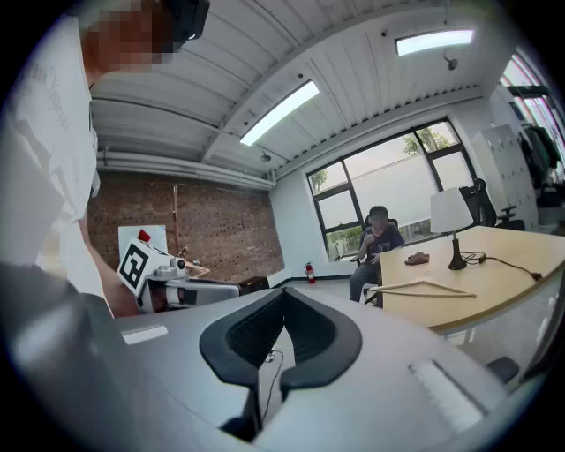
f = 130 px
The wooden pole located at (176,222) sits 0.90 meters from the camera.
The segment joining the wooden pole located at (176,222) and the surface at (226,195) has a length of 1.84 meters.
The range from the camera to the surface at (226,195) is 2.62 meters.
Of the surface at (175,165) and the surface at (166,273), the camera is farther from the surface at (175,165).
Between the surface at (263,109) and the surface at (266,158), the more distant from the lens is the surface at (266,158).
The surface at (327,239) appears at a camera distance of 3.06 meters.
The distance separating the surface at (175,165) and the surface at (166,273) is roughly 2.37 meters.
